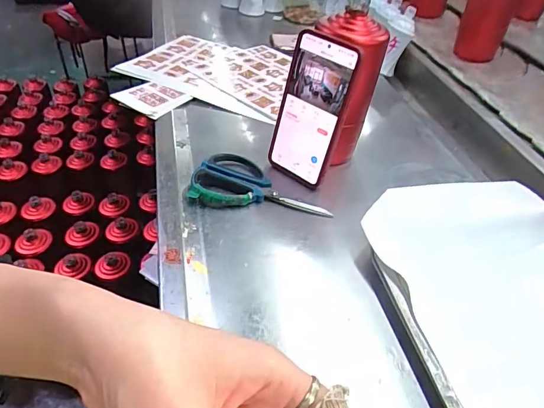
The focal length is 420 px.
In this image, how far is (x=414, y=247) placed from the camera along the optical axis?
47.0 cm

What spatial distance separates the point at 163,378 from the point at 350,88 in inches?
14.38

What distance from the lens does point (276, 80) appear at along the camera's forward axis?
740 mm

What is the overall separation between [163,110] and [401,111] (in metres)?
0.42

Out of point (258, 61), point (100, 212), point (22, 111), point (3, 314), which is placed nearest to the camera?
point (3, 314)

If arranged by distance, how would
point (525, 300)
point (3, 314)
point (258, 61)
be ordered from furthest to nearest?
point (258, 61) → point (525, 300) → point (3, 314)

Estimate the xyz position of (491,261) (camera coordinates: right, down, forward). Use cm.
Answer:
(23.9, 6.3, 45.6)

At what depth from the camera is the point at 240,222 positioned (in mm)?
461

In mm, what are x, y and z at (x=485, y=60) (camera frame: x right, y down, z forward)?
(425, -285, 834)

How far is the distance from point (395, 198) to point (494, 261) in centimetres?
12.5

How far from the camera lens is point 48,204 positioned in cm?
106.1

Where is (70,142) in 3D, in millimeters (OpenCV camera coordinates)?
(-605, -185, 1256)

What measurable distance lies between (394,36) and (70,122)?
3.477 feet

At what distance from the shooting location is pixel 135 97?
61.7 cm

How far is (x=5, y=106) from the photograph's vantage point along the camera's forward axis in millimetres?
1397

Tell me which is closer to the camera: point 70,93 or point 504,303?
point 504,303

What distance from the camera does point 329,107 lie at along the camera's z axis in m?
0.47

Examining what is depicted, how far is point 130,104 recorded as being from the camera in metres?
0.60

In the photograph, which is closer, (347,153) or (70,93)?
(347,153)

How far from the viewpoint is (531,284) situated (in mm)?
445

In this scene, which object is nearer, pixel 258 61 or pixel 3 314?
pixel 3 314

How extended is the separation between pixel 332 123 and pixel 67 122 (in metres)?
1.17

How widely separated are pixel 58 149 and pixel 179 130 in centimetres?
82.3
